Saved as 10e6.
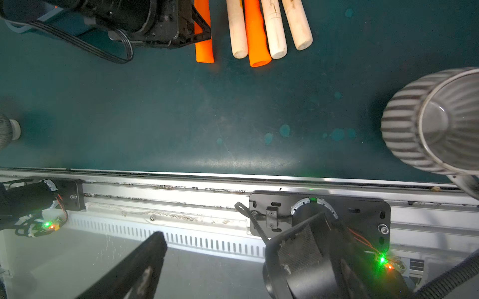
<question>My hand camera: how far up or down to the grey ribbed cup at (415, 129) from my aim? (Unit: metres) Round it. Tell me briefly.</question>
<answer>Should be 0.03 meters up.</answer>
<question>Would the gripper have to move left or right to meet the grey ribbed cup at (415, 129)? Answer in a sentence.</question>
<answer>That's right.</answer>
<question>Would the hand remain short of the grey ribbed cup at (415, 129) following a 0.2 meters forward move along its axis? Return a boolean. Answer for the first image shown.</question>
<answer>false</answer>
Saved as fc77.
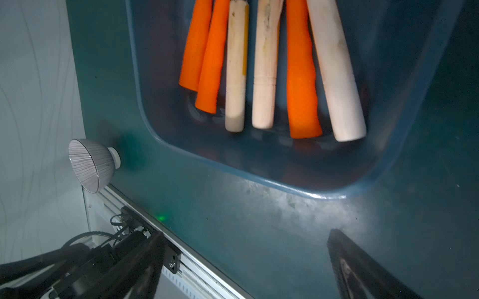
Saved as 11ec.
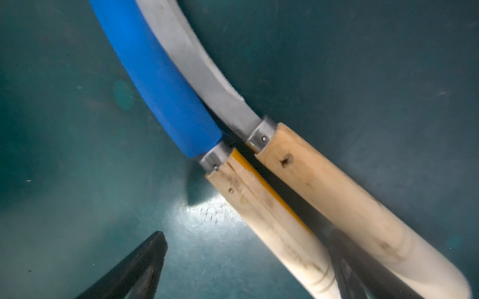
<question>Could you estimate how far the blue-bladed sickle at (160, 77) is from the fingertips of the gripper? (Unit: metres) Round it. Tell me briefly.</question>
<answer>roughly 0.09 meters</answer>
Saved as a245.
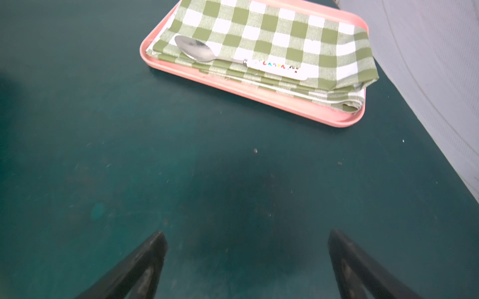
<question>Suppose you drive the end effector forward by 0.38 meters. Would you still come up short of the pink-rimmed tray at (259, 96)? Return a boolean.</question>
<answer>false</answer>
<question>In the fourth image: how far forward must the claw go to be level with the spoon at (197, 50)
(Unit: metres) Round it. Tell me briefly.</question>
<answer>About 0.20 meters along the axis.</answer>
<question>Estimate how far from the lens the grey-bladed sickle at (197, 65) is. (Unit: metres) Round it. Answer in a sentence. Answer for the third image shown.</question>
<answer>That's 0.07 meters.</answer>
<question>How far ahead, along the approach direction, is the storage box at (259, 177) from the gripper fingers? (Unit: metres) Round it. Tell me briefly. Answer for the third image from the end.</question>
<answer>About 0.06 meters along the axis.</answer>
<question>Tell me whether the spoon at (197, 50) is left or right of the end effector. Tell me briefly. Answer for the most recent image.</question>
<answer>Left, no doubt.</answer>
